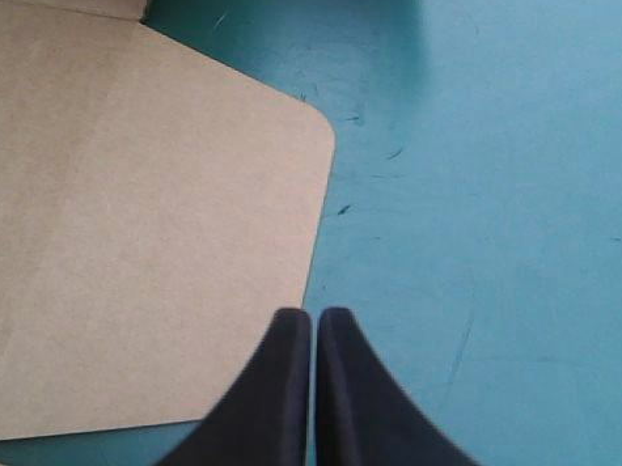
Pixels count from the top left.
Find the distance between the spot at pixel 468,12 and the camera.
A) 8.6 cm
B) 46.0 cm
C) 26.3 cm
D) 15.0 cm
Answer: C)
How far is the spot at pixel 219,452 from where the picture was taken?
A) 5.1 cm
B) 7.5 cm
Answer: B)
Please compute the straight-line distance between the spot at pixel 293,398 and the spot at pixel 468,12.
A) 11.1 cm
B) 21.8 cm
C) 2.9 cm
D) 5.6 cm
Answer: B)
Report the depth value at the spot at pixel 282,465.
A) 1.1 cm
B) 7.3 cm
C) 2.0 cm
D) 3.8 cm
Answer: B)
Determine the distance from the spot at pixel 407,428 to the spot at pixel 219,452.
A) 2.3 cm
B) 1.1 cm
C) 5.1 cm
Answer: A)
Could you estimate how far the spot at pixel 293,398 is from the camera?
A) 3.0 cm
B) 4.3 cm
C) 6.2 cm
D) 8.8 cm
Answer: D)
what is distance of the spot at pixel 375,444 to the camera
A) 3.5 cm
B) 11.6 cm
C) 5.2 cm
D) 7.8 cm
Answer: D)
